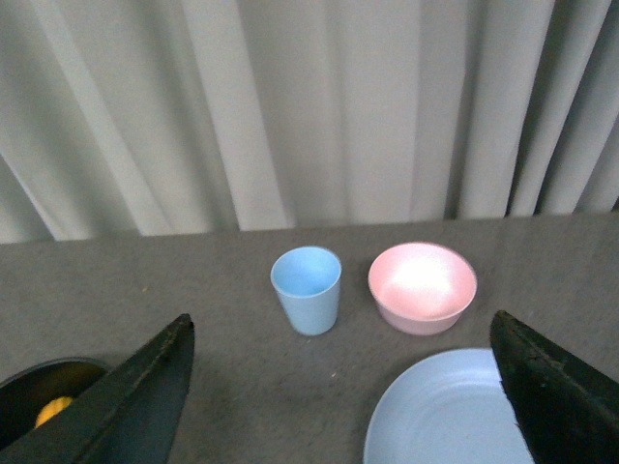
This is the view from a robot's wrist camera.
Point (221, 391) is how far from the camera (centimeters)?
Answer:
40.6 centimeters
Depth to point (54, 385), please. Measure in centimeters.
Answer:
36.9 centimeters
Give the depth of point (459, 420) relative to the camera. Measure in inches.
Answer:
13.7 inches
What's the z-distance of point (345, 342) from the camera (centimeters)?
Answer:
43.4 centimeters
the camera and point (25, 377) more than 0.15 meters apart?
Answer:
yes
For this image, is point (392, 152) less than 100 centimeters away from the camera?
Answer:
yes
